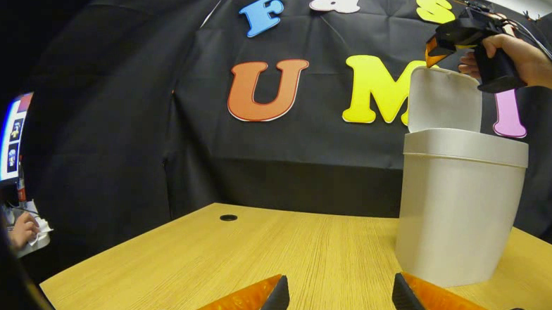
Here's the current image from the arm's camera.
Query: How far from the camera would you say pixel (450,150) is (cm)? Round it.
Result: ~21 cm
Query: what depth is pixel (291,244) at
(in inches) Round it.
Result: ~17 in
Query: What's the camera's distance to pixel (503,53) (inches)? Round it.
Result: ~6 in
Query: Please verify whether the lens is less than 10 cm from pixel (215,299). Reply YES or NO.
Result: NO
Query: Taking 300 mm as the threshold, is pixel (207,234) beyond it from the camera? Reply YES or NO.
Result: YES
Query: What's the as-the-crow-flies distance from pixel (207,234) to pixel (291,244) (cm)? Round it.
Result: ~20 cm
